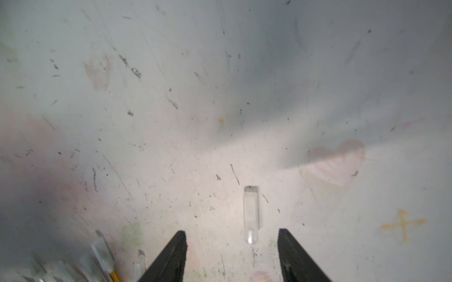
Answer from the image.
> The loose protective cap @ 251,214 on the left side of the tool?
No.
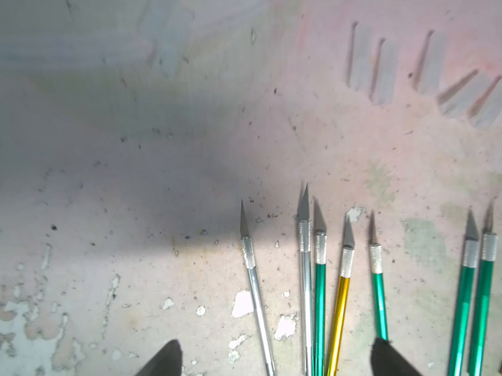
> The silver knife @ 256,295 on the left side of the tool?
Yes.
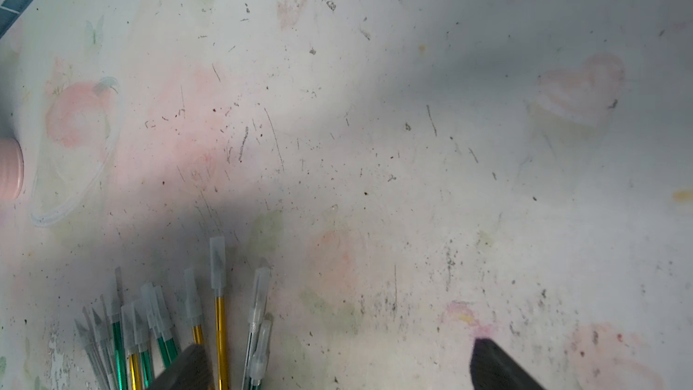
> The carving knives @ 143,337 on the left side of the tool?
Yes.
